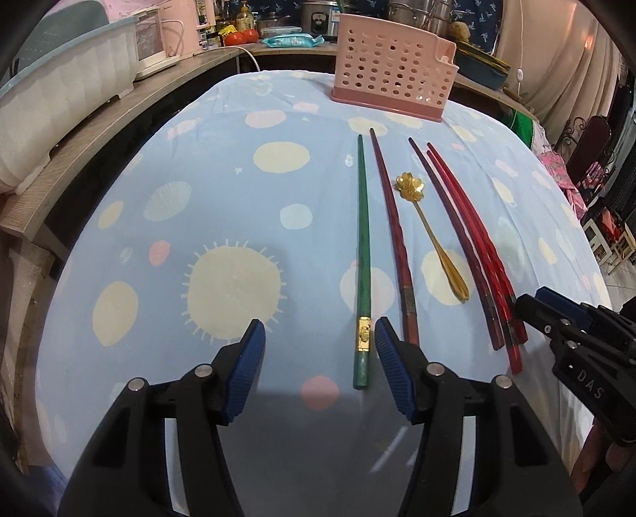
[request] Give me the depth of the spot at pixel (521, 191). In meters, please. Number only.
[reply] 0.232
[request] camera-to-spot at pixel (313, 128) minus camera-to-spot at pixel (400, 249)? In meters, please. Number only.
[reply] 0.085
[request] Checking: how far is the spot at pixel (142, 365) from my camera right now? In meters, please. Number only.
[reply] 0.108
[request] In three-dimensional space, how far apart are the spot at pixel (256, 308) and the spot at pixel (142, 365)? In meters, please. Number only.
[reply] 0.083
